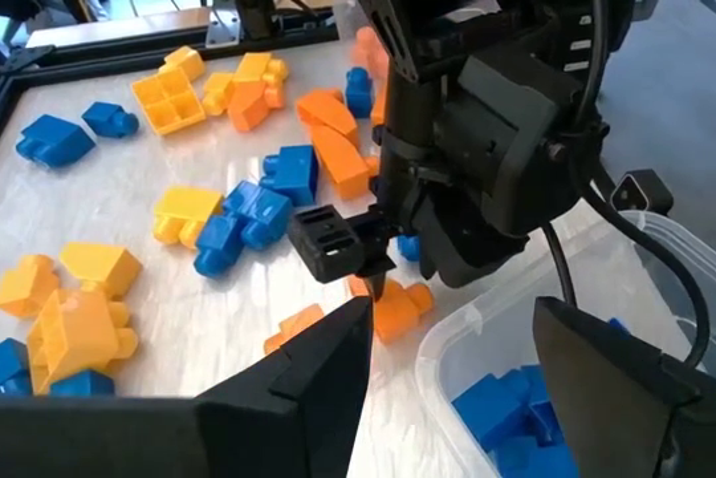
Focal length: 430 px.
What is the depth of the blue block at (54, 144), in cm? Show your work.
Actual span ~ 6.0 cm
Edges: (47, 165), (64, 121)
Span in pixels = sqrt((64 - 47)**2 + (165 - 121)**2) = 47 px
Distance = focal length * actual span / span in pixels = 430 * 6.0 / 47 = 54.9 cm
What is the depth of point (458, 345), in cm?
25.1
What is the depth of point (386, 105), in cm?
25.5
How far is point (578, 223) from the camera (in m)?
0.440
